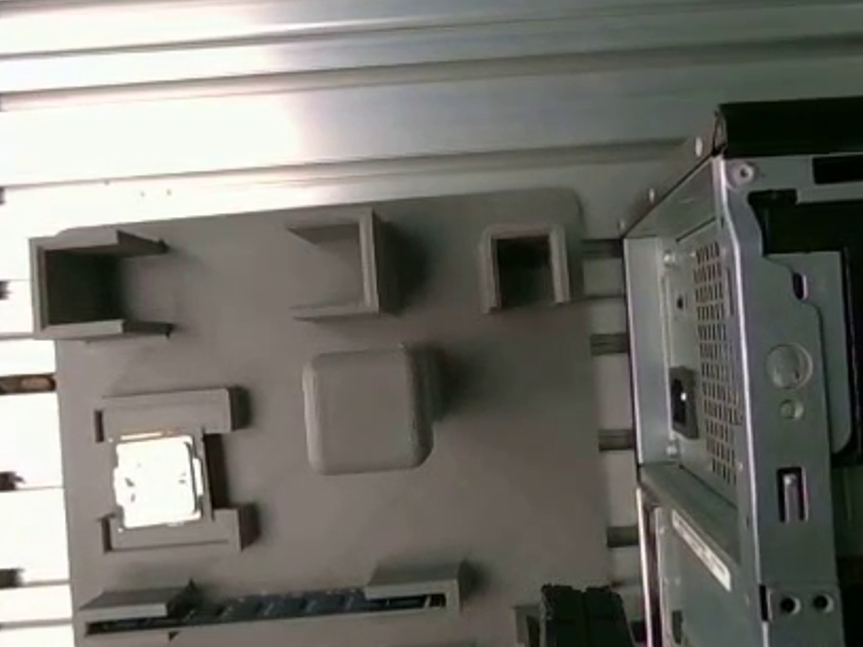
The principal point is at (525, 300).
**x, y, z in millimetres of the cpu relative to the camera (x forward, y right, z up)?**
(327, -144, -69)

